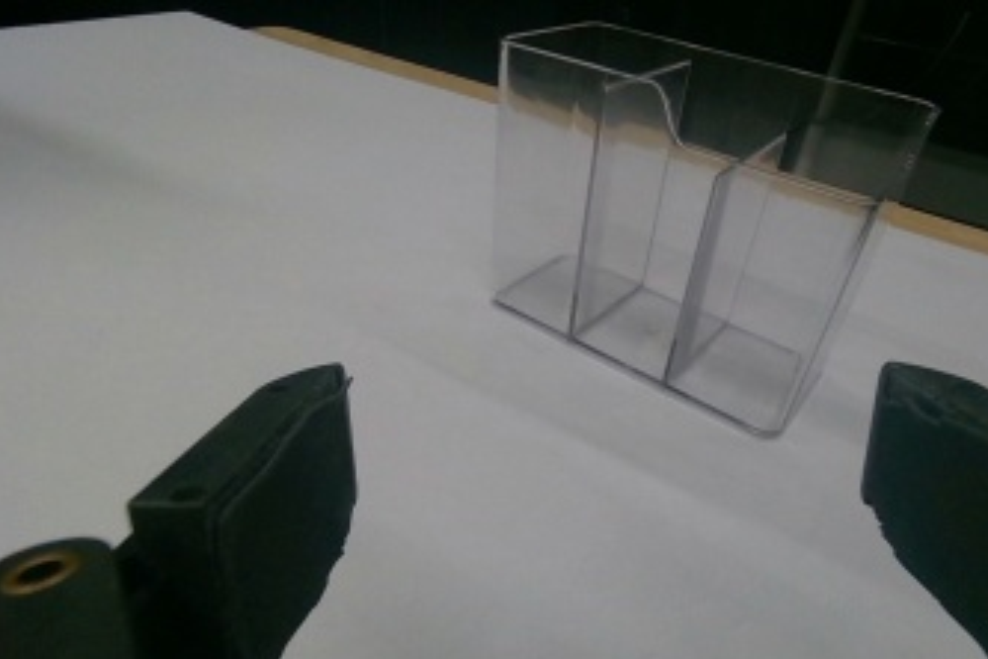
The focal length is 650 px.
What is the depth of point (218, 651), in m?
0.062
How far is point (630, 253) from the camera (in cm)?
21.5
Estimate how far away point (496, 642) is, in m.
0.154
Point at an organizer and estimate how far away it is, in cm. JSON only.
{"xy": [701, 167], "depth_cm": 18.6}
